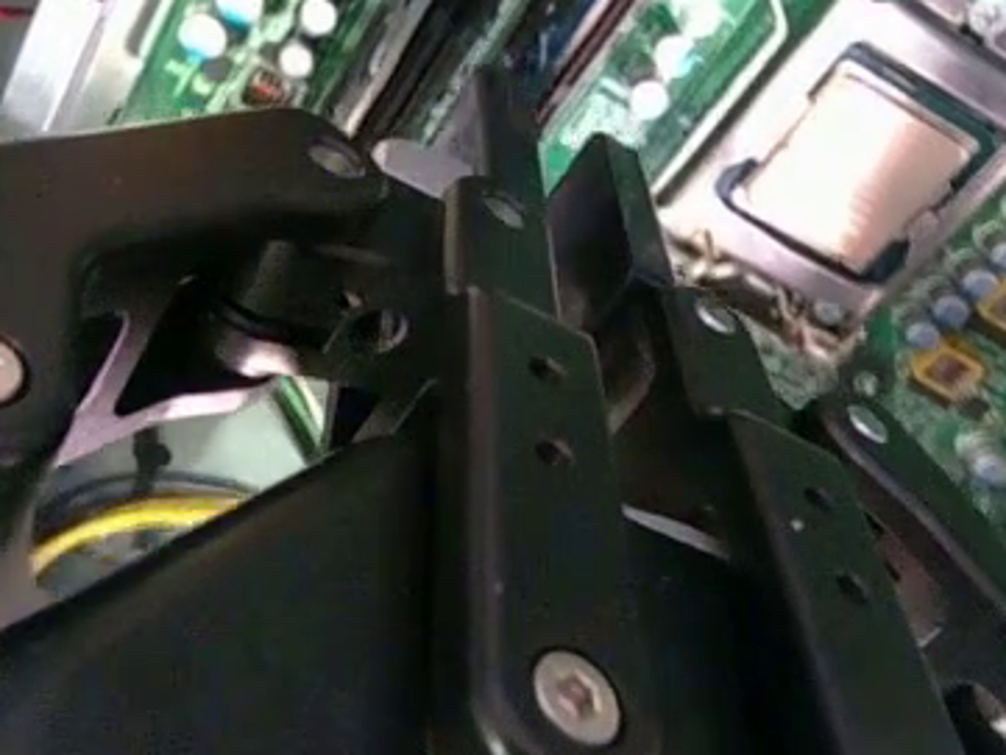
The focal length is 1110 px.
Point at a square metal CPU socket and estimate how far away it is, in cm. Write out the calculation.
Location: (823, 179)
Endpoints: (739, 265), (967, 36)
Size in the image = √((967 - 739)² + (265 - 36)²) = 323 px
Actual size ≈ 5.6 cm
Distance from the camera = focal length × actual size / size in the image = 1110 × 5.6 / 323 = 19.2 cm
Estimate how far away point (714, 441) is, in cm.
10.3
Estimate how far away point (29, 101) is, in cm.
21.2
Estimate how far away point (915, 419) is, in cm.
23.1
